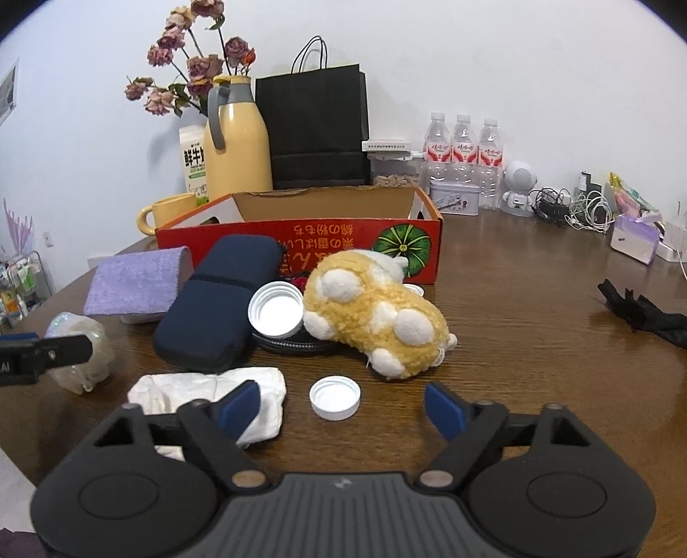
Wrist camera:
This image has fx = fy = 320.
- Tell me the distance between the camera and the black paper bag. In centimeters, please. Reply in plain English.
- Around 59.5 cm.
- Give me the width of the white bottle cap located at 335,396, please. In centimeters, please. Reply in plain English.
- 2.9 cm wide.
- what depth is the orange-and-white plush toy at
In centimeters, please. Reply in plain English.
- About 19.2 cm.
